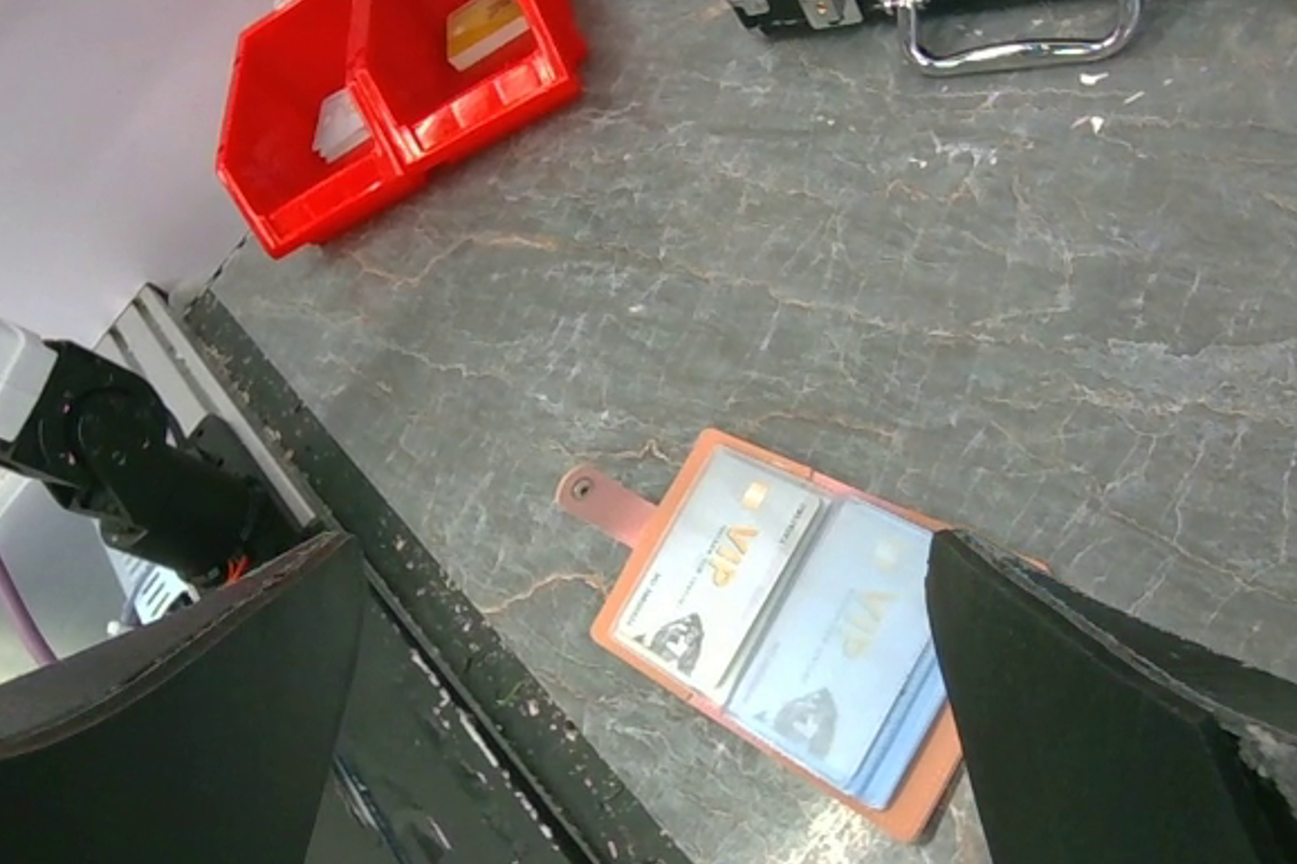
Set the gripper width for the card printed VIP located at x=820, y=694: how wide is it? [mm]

56 mm

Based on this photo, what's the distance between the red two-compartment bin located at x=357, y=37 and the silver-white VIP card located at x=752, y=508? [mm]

403 mm

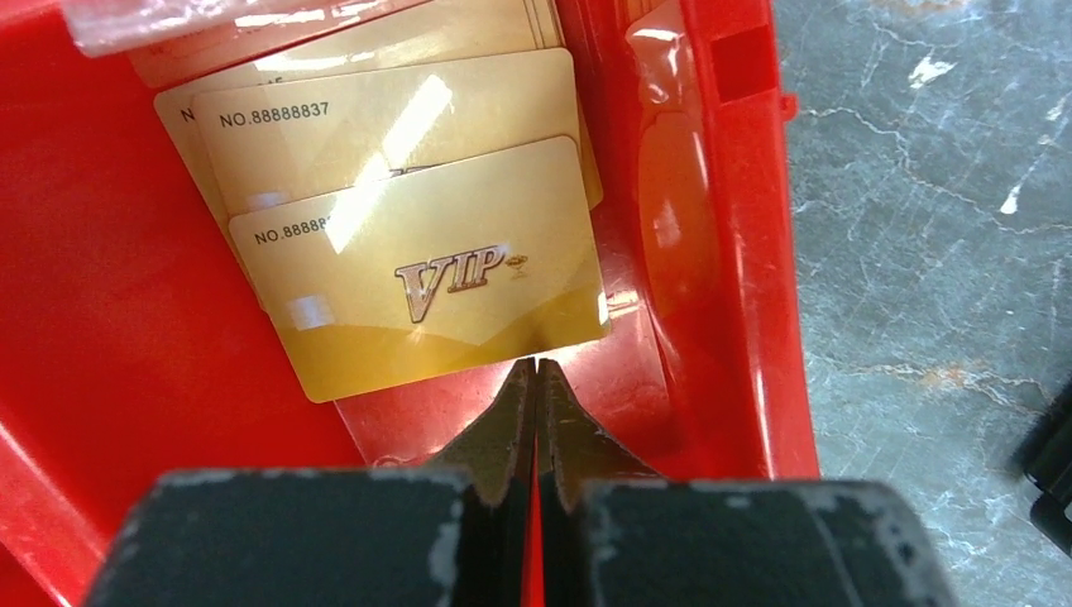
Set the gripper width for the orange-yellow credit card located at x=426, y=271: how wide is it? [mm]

52 mm

